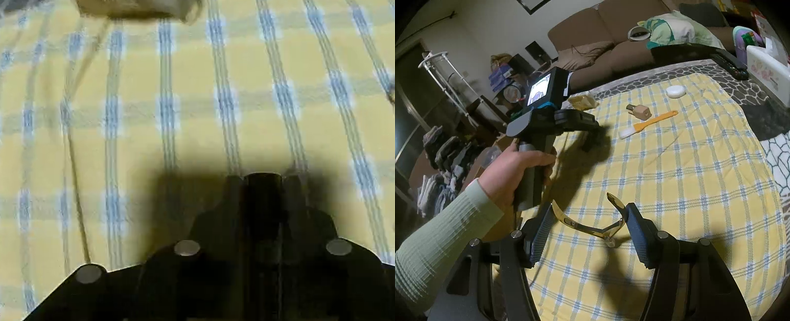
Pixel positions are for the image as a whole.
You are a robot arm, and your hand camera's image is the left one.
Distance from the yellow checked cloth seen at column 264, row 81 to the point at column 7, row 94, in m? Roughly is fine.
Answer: 0.15
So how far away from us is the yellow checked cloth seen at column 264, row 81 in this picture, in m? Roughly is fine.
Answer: 0.16
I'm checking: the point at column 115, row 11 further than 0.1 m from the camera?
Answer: yes
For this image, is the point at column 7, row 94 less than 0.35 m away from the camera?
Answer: yes
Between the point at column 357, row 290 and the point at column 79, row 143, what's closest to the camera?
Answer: point at column 357, row 290
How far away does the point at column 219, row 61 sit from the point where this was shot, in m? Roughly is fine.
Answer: 0.16
